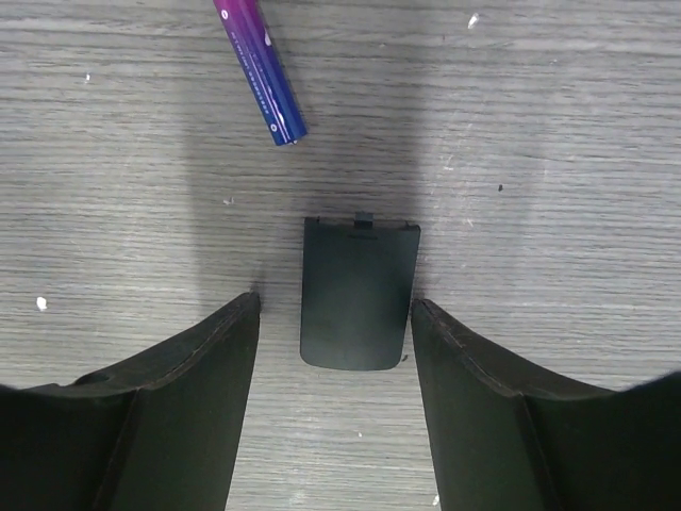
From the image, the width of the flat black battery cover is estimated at four centimetres.
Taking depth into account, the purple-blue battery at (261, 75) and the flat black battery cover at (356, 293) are seven centimetres apart.
